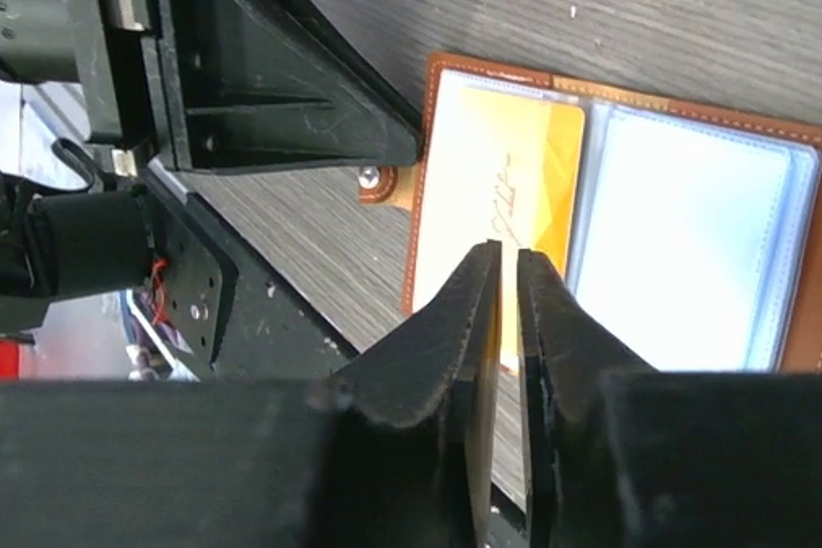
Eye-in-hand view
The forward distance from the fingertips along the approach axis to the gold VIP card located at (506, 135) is 3.0 in.
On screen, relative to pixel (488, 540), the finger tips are higher.
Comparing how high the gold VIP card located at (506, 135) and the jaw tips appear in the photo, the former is higher.
